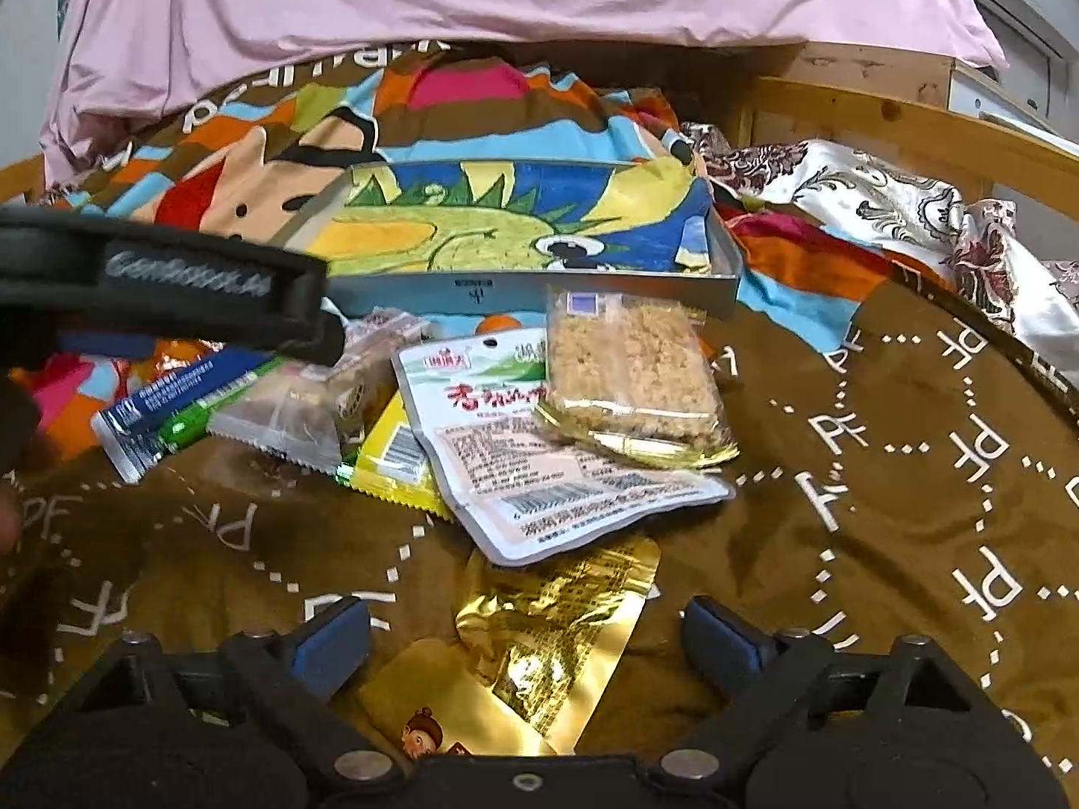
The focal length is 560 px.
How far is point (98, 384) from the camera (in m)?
0.273
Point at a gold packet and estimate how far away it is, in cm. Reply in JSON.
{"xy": [543, 643], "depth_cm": 15.4}
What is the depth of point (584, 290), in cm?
33.0
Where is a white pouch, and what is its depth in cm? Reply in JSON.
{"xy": [543, 449], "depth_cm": 22.1}
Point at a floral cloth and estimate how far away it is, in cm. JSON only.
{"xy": [895, 203], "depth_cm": 37.4}
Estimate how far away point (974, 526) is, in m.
0.172
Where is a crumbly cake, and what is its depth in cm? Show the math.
Pixel: (627, 373)
Opposite edges: (547, 368), (718, 392)
Span in pixels = sqrt((718 - 547)^2 + (392 - 368)^2) = 173 px
Actual span: about 7.6 cm
Depth = focal length * actual span / span in pixels = 560 * 7.6 / 173 = 24.6 cm
